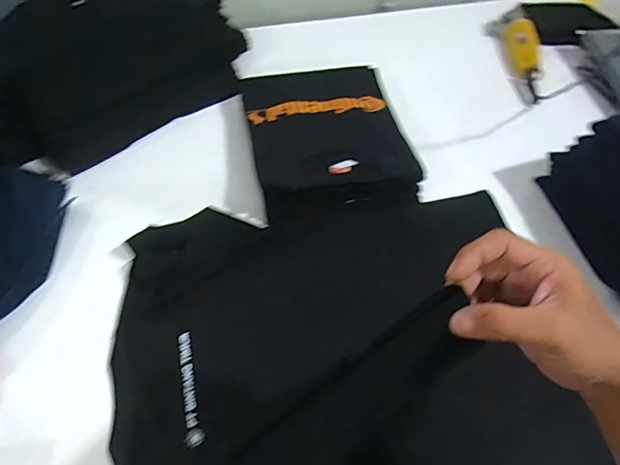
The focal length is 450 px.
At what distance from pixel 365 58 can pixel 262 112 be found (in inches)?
22.89

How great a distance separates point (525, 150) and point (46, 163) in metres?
1.007

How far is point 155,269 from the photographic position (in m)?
0.701

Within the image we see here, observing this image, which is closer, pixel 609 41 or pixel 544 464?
pixel 544 464

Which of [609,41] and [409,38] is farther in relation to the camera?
[409,38]

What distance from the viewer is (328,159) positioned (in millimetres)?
831

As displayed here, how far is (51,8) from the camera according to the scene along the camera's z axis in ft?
3.010

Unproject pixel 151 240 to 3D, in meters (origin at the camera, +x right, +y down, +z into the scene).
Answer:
(-0.256, 0.012, 0.732)

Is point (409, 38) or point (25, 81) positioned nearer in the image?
point (25, 81)

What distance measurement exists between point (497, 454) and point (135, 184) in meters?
0.705

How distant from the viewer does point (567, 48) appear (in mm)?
1127

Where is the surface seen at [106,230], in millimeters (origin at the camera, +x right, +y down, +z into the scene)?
(-343, -4, 761)

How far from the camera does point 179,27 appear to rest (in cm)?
101.3

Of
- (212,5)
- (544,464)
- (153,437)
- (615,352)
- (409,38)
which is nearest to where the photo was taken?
(615,352)

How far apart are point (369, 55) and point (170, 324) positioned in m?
0.994

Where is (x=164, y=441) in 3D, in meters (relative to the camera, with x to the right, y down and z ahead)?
(-0.189, 0.272, 0.588)

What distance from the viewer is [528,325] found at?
0.966 ft

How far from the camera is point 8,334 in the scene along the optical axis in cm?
66.0

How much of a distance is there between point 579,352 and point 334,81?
2.727 feet

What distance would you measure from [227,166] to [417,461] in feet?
1.895

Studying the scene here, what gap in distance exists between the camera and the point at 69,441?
0.584m

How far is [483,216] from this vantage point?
0.853m

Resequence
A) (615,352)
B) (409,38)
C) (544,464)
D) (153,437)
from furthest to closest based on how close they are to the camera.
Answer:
(409,38) → (153,437) → (544,464) → (615,352)
